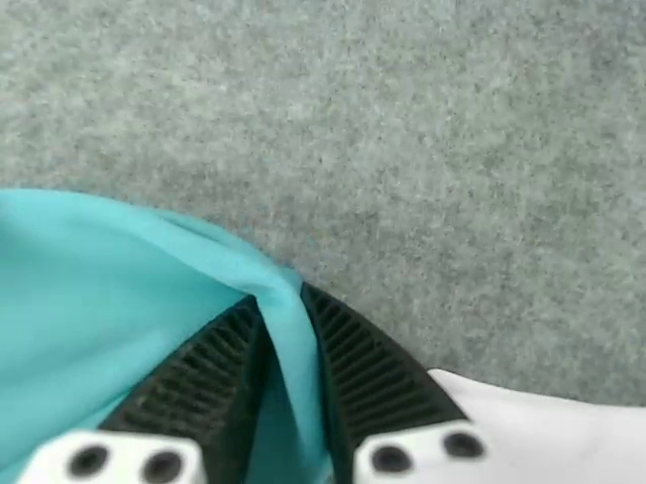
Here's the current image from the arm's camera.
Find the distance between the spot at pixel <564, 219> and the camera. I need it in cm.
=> approximately 14.7 cm
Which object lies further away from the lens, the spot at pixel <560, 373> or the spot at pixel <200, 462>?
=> the spot at pixel <560, 373>
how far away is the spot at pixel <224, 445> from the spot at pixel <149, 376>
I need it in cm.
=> approximately 2.3 cm
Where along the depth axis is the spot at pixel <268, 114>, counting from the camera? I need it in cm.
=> approximately 14.7 cm
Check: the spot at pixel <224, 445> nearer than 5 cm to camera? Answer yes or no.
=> no
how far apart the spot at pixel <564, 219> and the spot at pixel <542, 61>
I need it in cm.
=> approximately 5.4 cm
